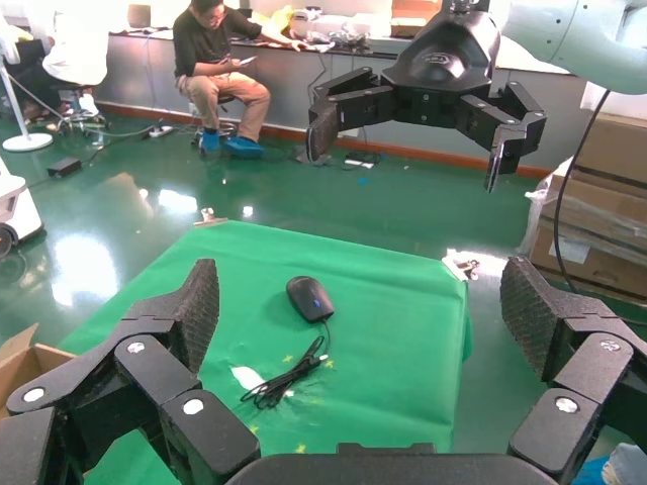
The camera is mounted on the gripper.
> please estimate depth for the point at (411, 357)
0.67 m
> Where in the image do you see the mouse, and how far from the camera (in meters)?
(308, 297), 0.75 m
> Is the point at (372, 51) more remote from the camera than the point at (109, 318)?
yes
